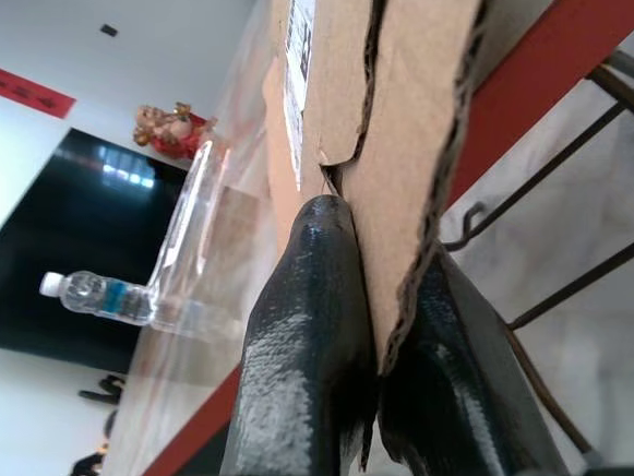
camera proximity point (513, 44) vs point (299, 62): Point (513, 44)
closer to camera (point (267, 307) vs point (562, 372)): Point (267, 307)
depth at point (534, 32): 4 in
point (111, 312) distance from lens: 23 in
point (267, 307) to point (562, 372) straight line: 38 in
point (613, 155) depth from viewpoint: 35 in
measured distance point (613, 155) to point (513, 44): 38 in
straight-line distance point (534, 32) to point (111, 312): 24 in
